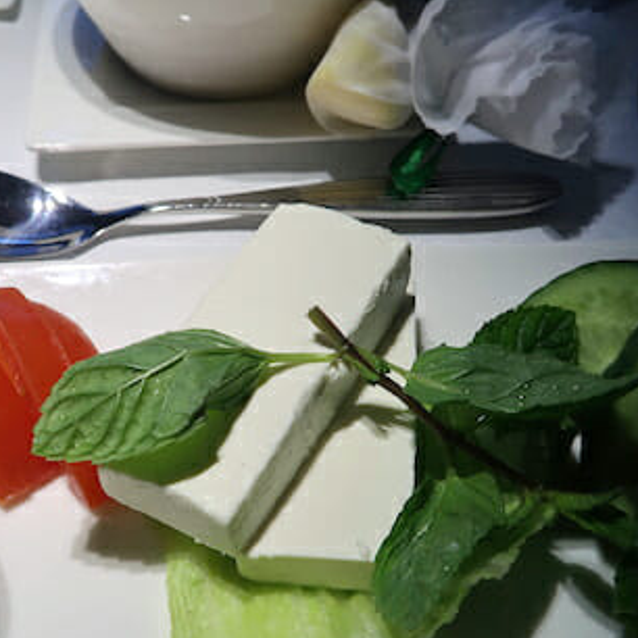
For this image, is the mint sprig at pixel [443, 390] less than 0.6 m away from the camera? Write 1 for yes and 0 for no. 1
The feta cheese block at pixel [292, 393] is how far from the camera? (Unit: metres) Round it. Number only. 0.24
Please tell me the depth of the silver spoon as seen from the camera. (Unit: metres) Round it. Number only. 0.33
